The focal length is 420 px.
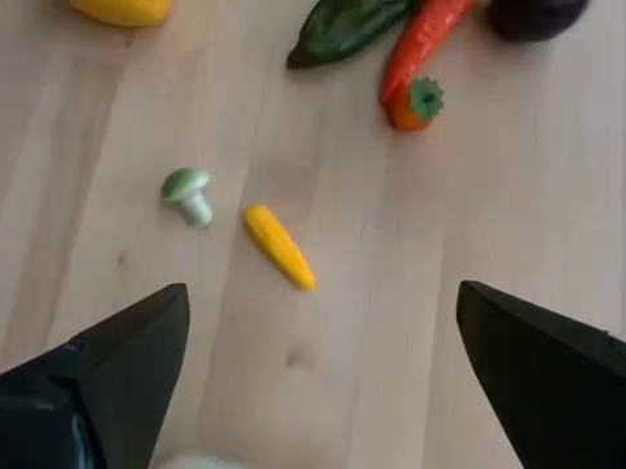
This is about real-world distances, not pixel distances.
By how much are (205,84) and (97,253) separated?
0.440 feet

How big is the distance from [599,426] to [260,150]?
24.6 cm

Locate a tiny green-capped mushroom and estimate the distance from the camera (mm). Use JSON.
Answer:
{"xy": [188, 196], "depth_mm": 250}

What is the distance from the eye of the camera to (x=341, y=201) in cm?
29.1

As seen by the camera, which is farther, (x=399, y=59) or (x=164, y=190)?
(x=399, y=59)

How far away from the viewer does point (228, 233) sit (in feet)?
0.883

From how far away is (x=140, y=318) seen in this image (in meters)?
0.080

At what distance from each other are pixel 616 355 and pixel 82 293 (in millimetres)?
254

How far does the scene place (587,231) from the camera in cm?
33.2

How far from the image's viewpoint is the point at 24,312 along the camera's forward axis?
0.233 metres

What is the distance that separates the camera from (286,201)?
28.2cm

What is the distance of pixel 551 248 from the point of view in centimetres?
32.2

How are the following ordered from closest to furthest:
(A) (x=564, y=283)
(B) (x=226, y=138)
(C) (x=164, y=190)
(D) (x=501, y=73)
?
(C) (x=164, y=190) < (B) (x=226, y=138) < (A) (x=564, y=283) < (D) (x=501, y=73)

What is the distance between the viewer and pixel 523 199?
0.324 metres

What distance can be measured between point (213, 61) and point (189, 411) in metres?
0.230

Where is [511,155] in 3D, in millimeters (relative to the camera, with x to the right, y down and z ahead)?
(148, -59, 329)

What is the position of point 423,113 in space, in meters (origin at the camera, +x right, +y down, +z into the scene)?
(0.073, -0.081, 0.291)

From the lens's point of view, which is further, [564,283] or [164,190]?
[564,283]
